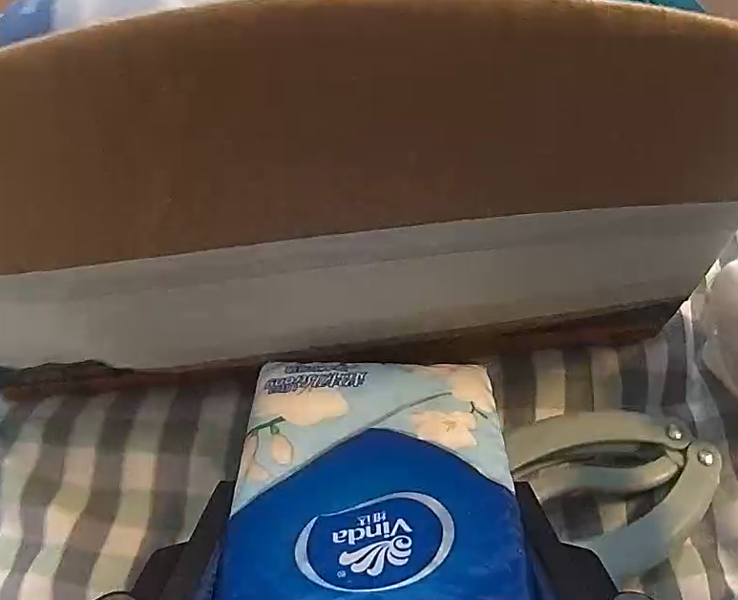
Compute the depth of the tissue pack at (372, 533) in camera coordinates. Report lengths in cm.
8.8 cm
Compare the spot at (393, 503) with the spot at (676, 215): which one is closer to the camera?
the spot at (393, 503)
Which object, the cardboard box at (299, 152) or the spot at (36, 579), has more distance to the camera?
the spot at (36, 579)
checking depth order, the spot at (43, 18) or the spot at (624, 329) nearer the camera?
the spot at (43, 18)
